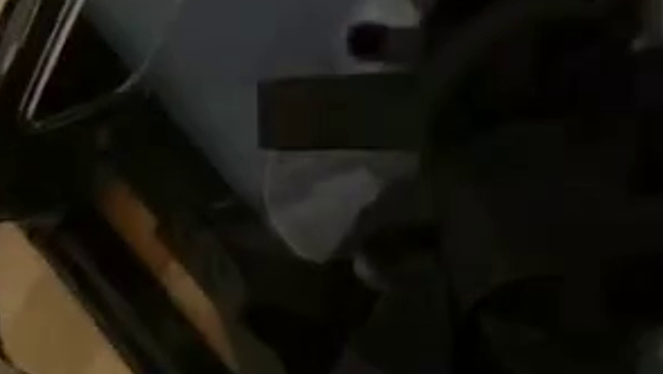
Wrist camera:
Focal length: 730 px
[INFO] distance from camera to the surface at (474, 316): 8cm
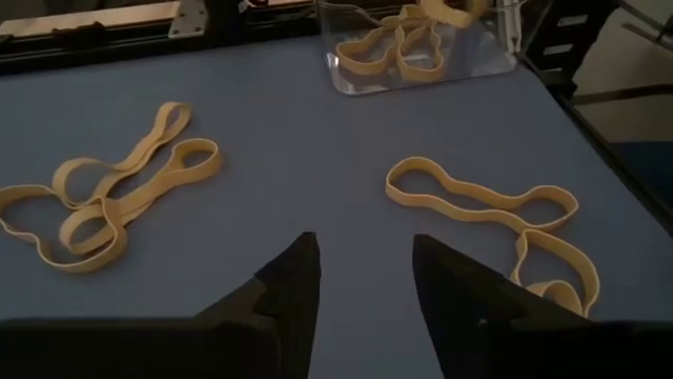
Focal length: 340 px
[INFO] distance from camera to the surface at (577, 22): 53cm
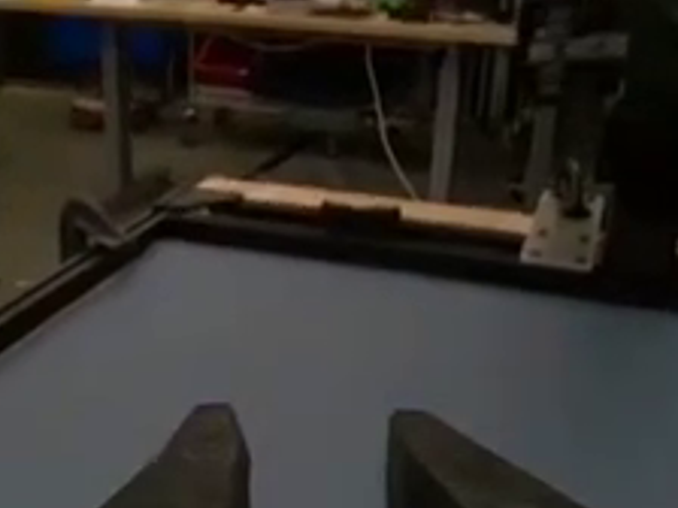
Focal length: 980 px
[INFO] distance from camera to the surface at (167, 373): 57cm
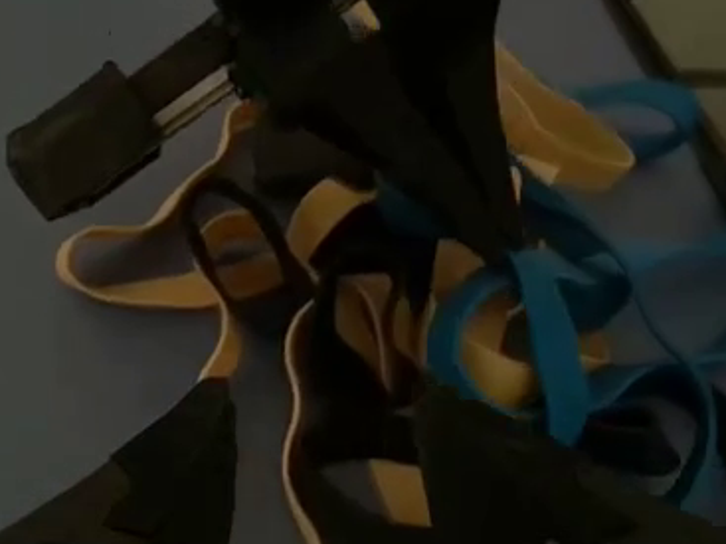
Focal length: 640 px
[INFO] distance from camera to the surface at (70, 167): 13cm
